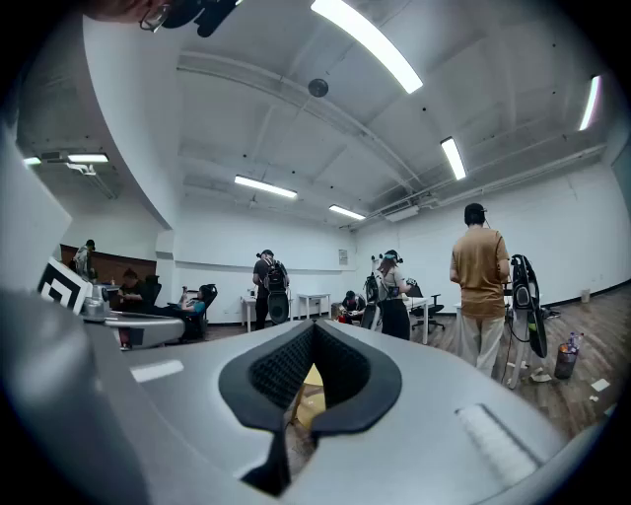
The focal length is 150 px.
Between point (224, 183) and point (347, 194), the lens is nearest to point (224, 183).
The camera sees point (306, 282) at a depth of 11.64 m.
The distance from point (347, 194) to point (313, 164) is 3.69 m.
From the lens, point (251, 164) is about 7.00 m away.
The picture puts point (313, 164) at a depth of 7.45 m.
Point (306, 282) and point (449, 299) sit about 10.19 m from each other.
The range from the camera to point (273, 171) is 7.68 m.
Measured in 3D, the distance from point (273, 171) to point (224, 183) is 3.26 m.
